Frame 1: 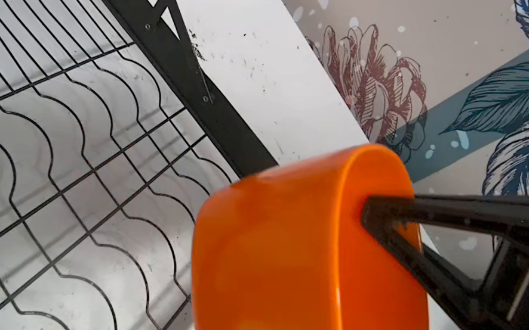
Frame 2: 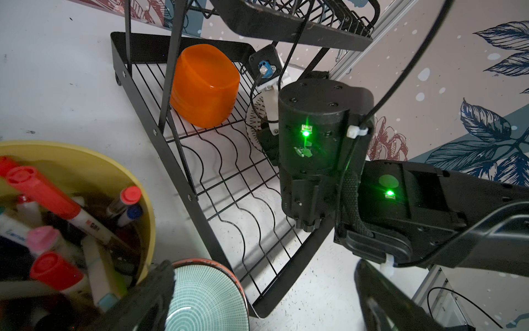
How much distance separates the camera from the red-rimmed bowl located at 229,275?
In this image, the depth of the red-rimmed bowl located at 229,275 is roughly 19.2 centimetres.

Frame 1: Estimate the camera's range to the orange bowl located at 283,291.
Along the camera's viewing axis, the orange bowl located at 283,291 is 17.9 centimetres out.

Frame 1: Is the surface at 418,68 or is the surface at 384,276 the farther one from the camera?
From the camera's viewpoint, the farther of the surface at 418,68 and the surface at 384,276 is the surface at 418,68.

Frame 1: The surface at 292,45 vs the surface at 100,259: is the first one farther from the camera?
yes

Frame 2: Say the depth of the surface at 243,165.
The surface at 243,165 sits 35.3 centimetres from the camera.

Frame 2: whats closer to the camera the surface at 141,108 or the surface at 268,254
In the comparison between the surface at 141,108 and the surface at 268,254, the closer to the camera is the surface at 141,108.

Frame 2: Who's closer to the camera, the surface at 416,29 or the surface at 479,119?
Of the surface at 416,29 and the surface at 479,119, the lower depth value goes to the surface at 479,119.

